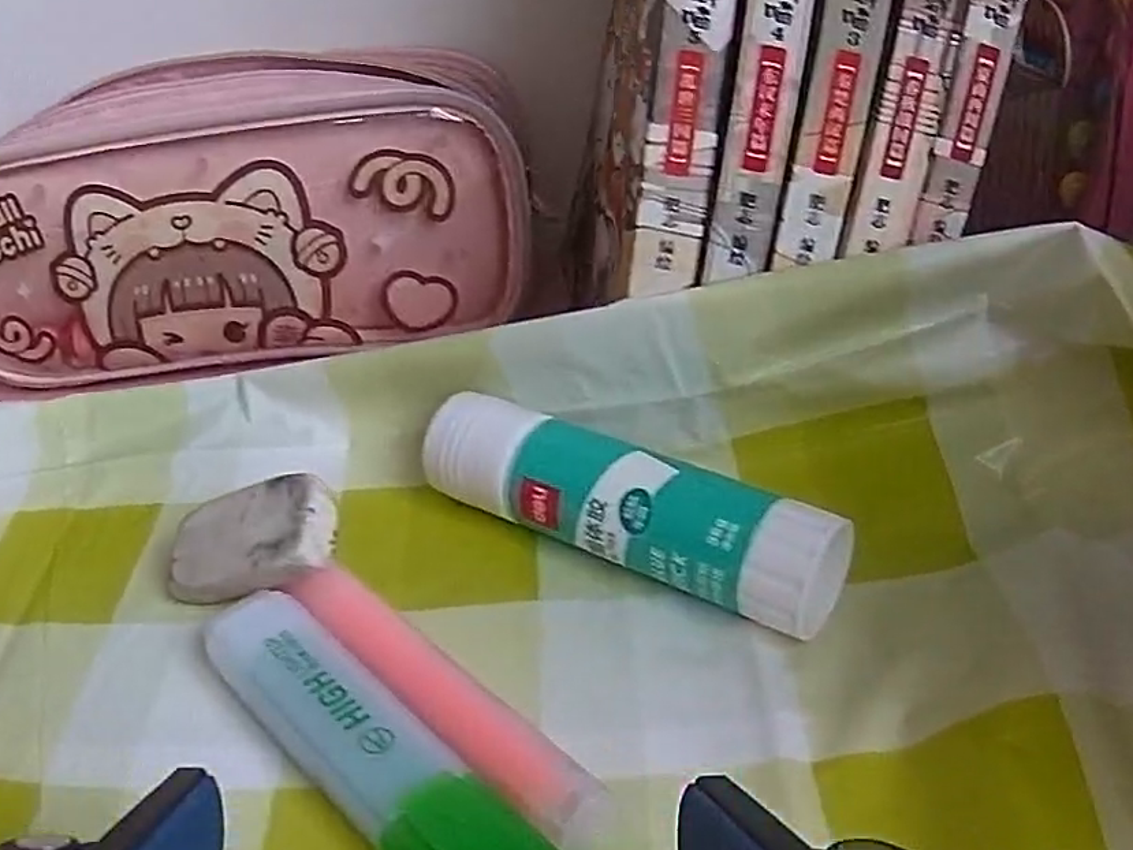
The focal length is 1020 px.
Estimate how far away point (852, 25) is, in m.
0.201
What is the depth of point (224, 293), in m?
0.342
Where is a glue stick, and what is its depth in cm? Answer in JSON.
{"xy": [637, 530], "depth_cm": 23.5}
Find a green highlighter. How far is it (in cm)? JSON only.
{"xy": [412, 783], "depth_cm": 19.1}
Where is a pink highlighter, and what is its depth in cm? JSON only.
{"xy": [439, 688], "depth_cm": 21.0}
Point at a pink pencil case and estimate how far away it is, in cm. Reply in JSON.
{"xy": [234, 248], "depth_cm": 33.2}
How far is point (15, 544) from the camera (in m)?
0.298
